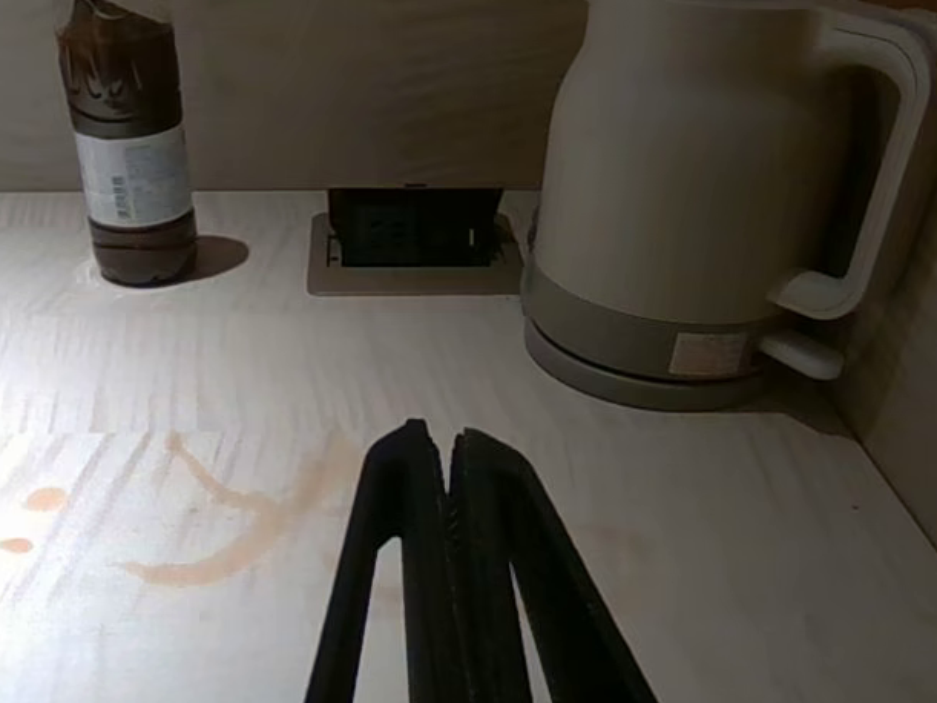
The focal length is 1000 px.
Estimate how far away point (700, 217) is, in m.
0.441
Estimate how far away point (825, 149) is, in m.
0.433
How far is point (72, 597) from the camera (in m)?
0.396
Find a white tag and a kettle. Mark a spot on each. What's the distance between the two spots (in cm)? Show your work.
White tag: pixel (135, 183), depth ≈ 56.9 cm
Kettle: pixel (673, 283), depth ≈ 46.1 cm
Offset in the image plane ≈ 28.6 cm
Depth offset = 56.9 - 46.1 = 10.8 cm
Straight-line distance = √(offset in the image plane² + depth offset²) = √(28.6² + 10.8²) = 30.6 cm
